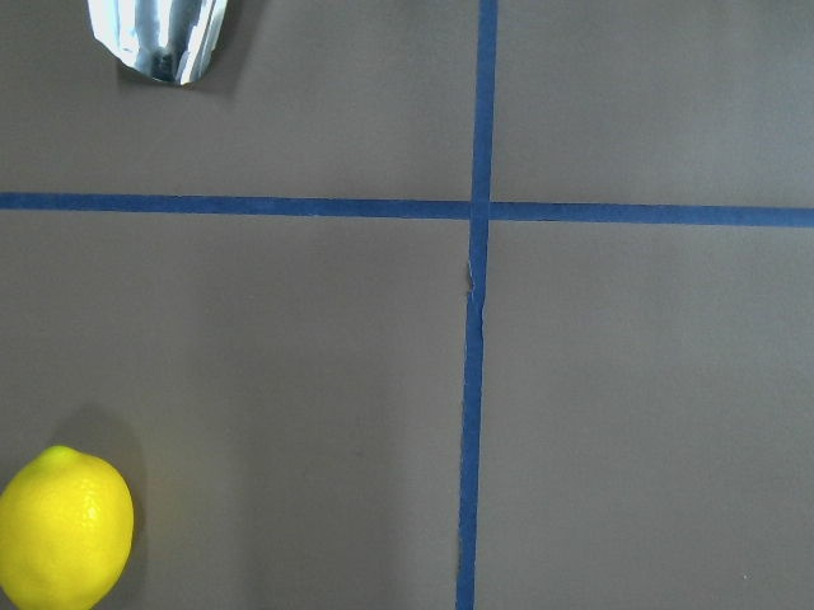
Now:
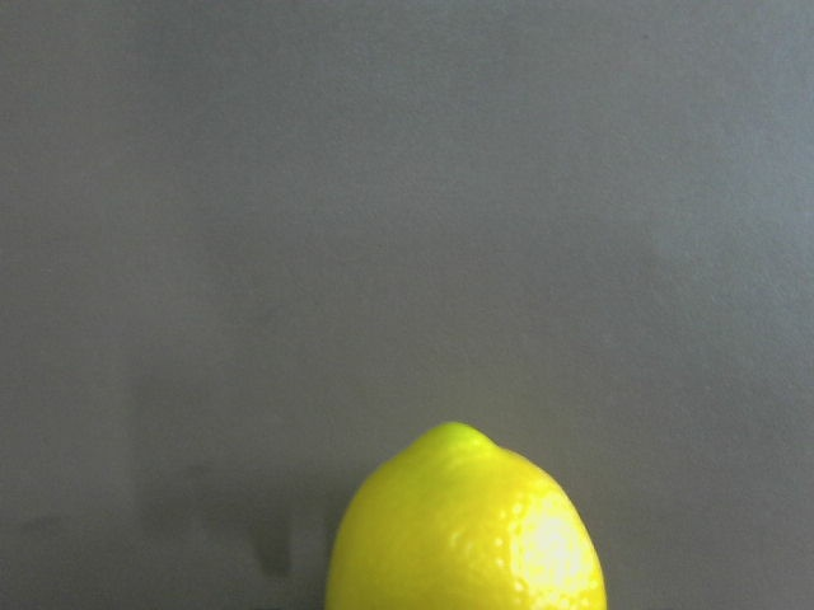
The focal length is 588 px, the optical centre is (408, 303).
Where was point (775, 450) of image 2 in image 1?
[266, 465]
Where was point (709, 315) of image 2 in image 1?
[232, 393]
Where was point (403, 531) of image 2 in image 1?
[15, 492]
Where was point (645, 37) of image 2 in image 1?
[199, 248]
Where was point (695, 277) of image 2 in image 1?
[224, 373]
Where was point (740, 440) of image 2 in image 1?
[248, 459]
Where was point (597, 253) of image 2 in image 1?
[175, 359]
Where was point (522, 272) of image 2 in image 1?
[137, 368]
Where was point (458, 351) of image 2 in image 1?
[106, 407]
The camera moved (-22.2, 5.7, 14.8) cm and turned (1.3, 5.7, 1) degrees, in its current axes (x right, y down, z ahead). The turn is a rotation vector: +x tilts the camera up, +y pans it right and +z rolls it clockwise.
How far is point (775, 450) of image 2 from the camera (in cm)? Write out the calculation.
Same point in image 1: (266, 465)
Lens distortion: small
With the camera's turn undone = (266, 465) rotated by (-1.3, -5.7, -1) degrees = (204, 488)
Disparity in x = 204 - 775 = -571 px
Pixels from centre = 204 - 408 = -204 px
Depth = (focal length · move right - pixels from centre · move ahead) / disparity = (588 · (-22.2) - (-204) · 14.8) / (-571) = (-13053.6 - (-3019.2)) / (-571) = -10034.4 / (-571) = 17.6 cm
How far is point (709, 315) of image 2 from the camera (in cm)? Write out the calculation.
Same point in image 1: (232, 393)
Lens distortion: small
With the camera's turn undone = (232, 393) rotated by (-1.3, -5.7, -1) degrees = (167, 414)
Disparity in x = 167 - 709 = -542 px
Pixels from centre = 167 - 408 = -241 px
Depth = (focal length · move right - pixels from centre · move ahead) / disparity = (588 · (-22.2) - (-241) · 14.8) / (-542) = (-13053.6 - (-3566.8)) / (-542) = -9486.8 / (-542) = 17.5 cm
